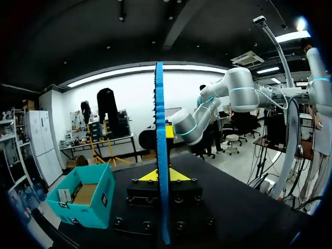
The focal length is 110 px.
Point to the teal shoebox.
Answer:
(83,199)

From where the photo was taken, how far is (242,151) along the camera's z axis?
2.25m

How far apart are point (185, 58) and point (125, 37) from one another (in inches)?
76.82

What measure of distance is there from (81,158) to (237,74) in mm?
3728

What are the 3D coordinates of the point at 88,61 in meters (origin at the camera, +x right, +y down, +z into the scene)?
(-2.170, -1.859, 2.140)

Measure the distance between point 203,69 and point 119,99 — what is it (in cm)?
294.9

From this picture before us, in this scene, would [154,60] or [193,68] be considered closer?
[154,60]

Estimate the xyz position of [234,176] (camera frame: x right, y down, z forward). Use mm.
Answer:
(1165, 827, 1428)

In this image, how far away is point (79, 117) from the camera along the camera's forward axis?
8.437 ft

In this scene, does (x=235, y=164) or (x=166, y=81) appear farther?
(x=166, y=81)

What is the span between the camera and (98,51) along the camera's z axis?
2.11 meters

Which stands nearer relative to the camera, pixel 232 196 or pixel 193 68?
pixel 232 196

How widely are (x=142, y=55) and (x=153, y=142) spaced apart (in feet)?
10.34

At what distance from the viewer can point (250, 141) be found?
264.5 centimetres

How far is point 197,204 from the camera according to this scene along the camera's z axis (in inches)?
2.23

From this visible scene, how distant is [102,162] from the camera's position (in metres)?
2.34

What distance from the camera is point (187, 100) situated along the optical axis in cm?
344.2

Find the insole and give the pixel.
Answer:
(162, 130)

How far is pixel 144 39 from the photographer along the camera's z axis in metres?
2.26
